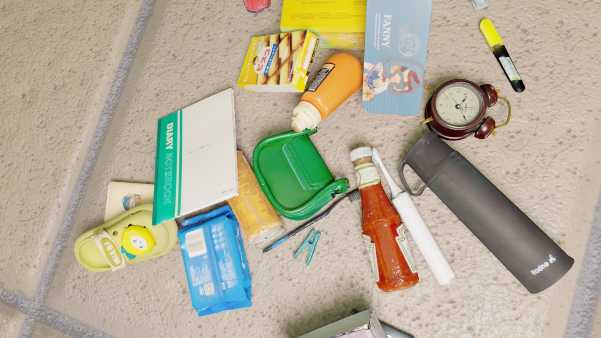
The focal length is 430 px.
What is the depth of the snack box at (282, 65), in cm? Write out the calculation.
Opposite edges: (237, 85), (318, 39)
Real span parallel to the image plane: about 14.6 cm
Span in pixels = sqrt((318 - 237)^2 + (85 - 39)^2) = 93 px
Distance from the camera = focal length * real span / span in pixels = 430 * 14.6 / 93 = 67.5 cm
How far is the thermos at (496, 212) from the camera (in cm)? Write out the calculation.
Opposite edges: (407, 151), (562, 277)
Real span parallel to the image plane: about 27.4 cm
Span in pixels = sqrt((562 - 407)^2 + (277 - 151)^2) = 200 px
Distance from the camera = focal length * real span / span in pixels = 430 * 27.4 / 200 = 58.9 cm
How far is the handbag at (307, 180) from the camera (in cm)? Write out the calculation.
Opposite edges: (266, 137), (315, 213)
Real span parallel to the image plane: about 13.7 cm
Span in pixels = sqrt((315 - 266)^2 + (213 - 137)^2) = 90 px
Distance from the camera = focal length * real span / span in pixels = 430 * 13.7 / 90 = 65.5 cm
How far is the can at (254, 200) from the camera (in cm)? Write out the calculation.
Opposite edges: (237, 150), (281, 231)
Real span parallel to the image plane: about 14.3 cm
Span in pixels = sqrt((281 - 237)^2 + (231 - 150)^2) = 92 px
Distance from the camera = focal length * real span / span in pixels = 430 * 14.3 / 92 = 66.8 cm
